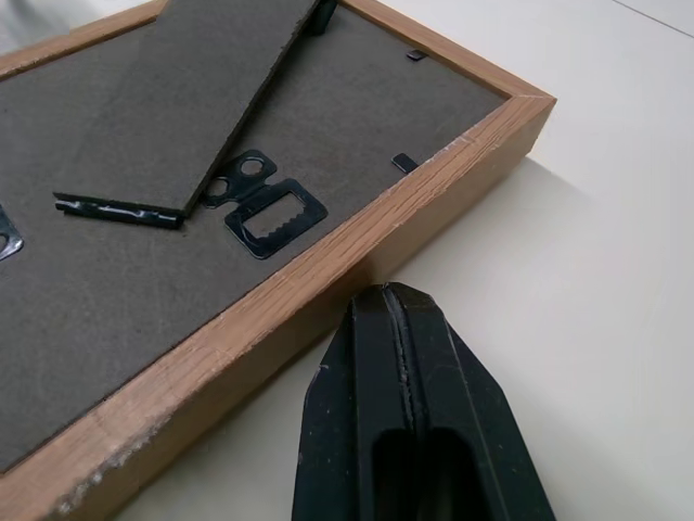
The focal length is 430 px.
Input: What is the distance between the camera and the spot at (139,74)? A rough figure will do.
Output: 0.12 meters, roughly.
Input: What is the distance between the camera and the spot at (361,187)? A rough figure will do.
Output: 0.10 meters, roughly.
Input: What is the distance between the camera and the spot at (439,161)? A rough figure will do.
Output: 0.11 meters, roughly.
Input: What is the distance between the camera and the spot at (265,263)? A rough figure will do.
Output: 0.09 meters, roughly.
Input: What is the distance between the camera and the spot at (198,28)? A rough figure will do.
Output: 0.13 meters, roughly.
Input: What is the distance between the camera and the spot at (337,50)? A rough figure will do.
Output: 0.14 meters, roughly.
